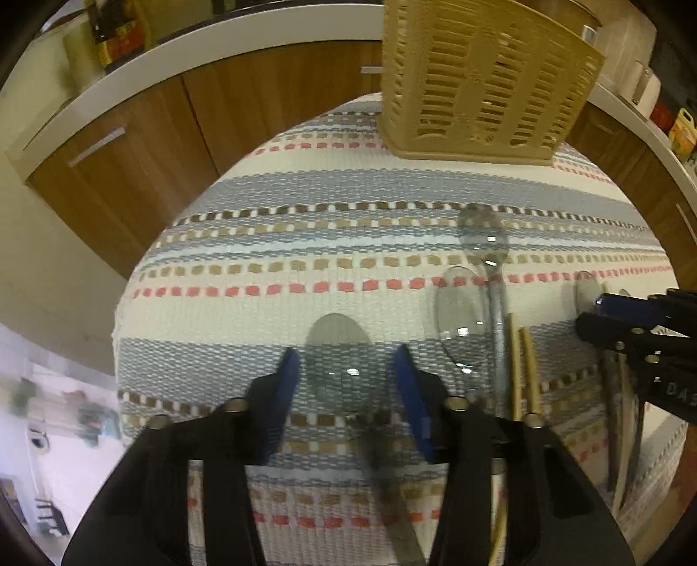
what is distance of the spot at (194,466) to the camera
Maybe 10.0 centimetres.
What's the depth to the spot at (197,156)?
About 33.1 centimetres.
Of the spot at (403,180) and the spot at (139,387), which one is farther from the camera?
It's the spot at (403,180).
Find the depth of the spot at (120,255).
The camera is 46.3 centimetres from the spot at (120,255).
Depth to the spot at (139,197), please.
I'd say 35.1 centimetres.
